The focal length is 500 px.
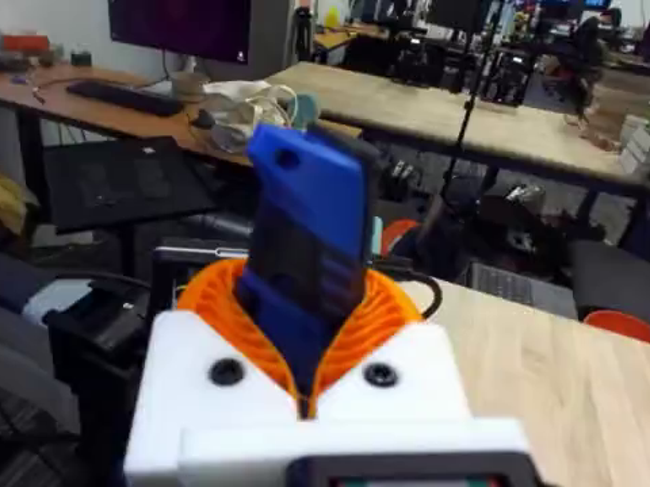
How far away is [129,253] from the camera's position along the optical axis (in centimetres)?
100.9

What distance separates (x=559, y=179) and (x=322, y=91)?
101.1cm

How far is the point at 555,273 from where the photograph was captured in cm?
186.8

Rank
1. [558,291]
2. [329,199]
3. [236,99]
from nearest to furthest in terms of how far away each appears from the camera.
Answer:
[329,199]
[558,291]
[236,99]

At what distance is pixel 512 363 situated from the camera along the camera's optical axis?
0.726 m

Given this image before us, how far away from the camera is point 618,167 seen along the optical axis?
192.0cm

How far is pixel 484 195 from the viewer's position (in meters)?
2.173

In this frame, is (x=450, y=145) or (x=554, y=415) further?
(x=450, y=145)

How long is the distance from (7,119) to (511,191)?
2.189 m

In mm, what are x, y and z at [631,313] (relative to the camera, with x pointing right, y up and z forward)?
(749, -171, 1269)

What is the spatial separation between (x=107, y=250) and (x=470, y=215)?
156.9cm

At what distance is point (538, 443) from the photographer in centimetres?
60.8

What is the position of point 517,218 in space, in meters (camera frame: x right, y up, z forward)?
(0.774, 0.102, 2.052)

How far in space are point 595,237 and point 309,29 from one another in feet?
6.412

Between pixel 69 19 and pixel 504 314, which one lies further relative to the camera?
pixel 69 19

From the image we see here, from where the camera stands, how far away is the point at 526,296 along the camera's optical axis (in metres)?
0.981

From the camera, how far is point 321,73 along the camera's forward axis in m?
2.440

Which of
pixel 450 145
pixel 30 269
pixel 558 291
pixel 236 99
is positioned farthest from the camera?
pixel 450 145

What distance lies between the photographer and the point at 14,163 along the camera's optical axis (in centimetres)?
199.6

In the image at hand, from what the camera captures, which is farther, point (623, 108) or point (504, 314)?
point (623, 108)

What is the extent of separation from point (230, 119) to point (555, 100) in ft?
12.696

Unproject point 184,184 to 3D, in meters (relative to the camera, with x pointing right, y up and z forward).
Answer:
(-0.271, 0.114, 0.941)

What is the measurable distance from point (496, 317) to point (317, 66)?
207.4 cm
